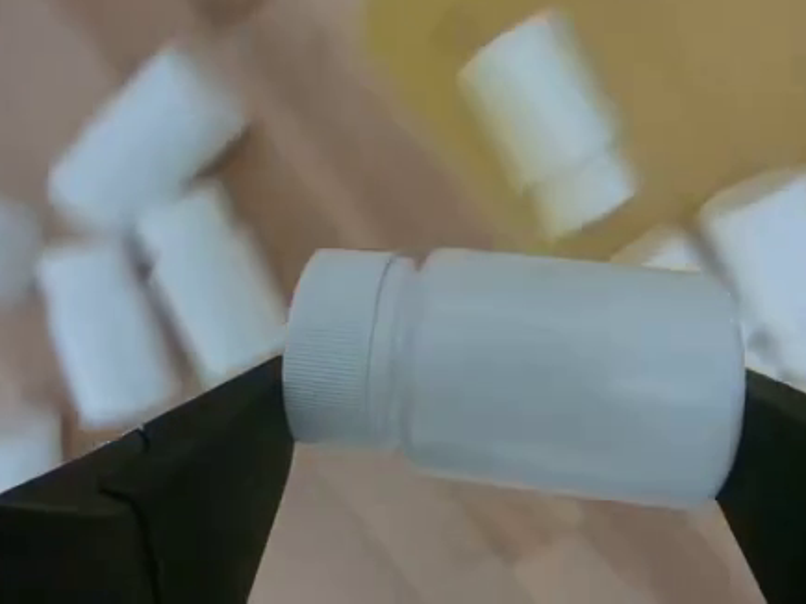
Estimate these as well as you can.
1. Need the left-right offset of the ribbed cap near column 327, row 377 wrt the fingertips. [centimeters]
2.7 cm left
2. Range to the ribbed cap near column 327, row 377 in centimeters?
around 9.2 cm
